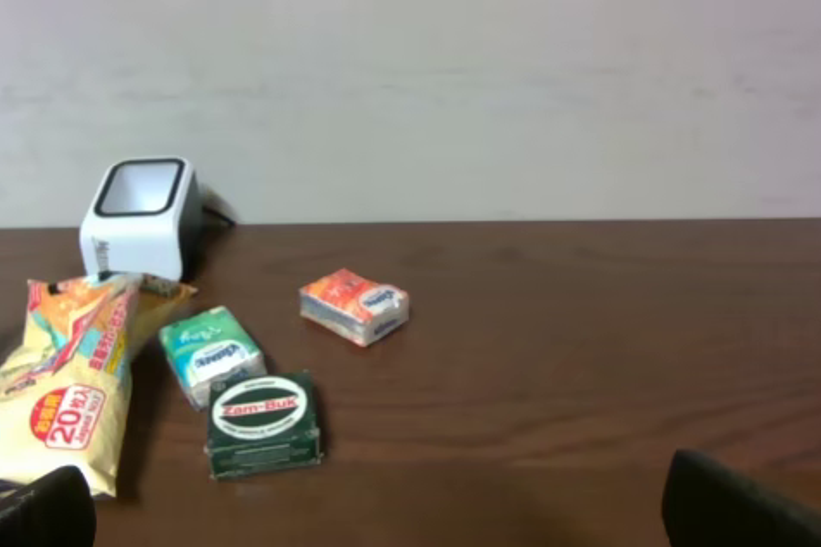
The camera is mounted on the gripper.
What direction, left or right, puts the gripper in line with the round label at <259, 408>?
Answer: Left
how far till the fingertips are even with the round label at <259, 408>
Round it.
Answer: 20 centimetres
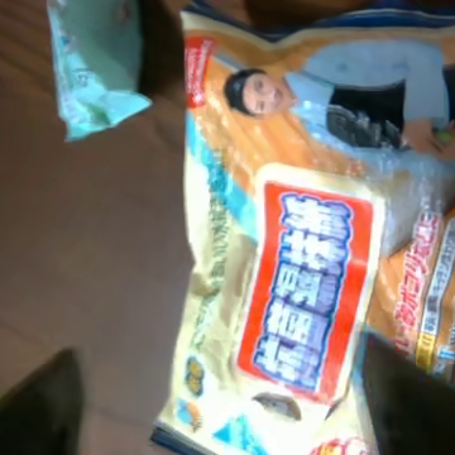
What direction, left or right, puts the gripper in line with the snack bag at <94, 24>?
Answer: Left
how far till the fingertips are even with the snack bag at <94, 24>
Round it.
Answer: 14 centimetres
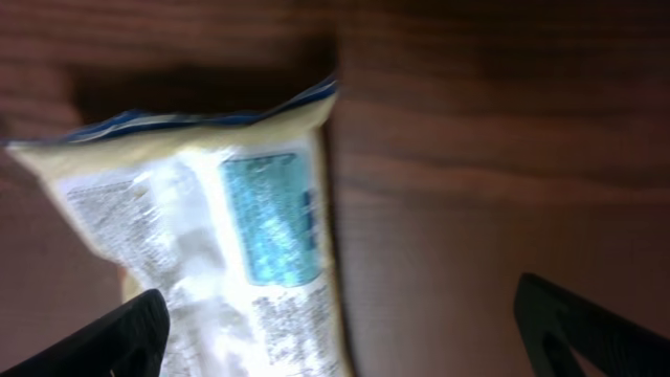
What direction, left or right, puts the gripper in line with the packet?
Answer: Left
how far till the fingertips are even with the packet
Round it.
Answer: 5 centimetres
